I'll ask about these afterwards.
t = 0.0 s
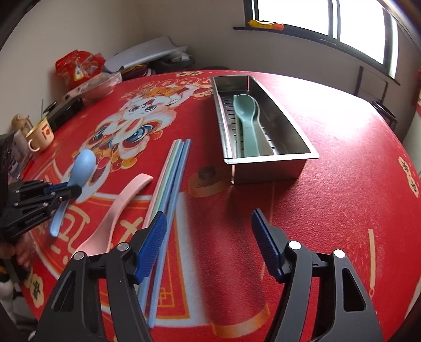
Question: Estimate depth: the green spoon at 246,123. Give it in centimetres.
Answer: 21.0 cm

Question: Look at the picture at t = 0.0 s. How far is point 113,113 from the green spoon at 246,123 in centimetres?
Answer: 35.2 cm

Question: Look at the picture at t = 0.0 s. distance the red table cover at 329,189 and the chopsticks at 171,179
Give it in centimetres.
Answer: 18.6 cm

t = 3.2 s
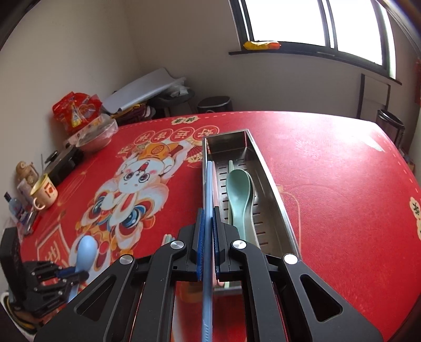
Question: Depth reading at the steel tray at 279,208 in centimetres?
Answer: 17.5 cm

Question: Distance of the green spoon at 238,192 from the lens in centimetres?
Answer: 23.3 cm

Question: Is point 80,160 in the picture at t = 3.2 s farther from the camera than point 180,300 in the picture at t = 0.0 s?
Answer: Yes

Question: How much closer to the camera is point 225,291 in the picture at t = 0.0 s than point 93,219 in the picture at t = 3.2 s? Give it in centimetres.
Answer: 16.9 cm

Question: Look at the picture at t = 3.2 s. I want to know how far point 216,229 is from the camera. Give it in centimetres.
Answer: 9.1 cm

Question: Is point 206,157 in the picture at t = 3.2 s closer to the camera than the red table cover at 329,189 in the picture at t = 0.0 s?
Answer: No

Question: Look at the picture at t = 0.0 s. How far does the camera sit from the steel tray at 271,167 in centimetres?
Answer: 15.2 cm

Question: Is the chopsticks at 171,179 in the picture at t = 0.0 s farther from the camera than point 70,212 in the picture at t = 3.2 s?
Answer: No

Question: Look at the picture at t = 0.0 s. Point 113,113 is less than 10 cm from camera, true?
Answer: No

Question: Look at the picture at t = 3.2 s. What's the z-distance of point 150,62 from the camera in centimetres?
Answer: 107.6 cm

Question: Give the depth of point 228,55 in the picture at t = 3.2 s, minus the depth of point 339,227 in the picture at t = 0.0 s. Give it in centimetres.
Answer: 79.5 cm

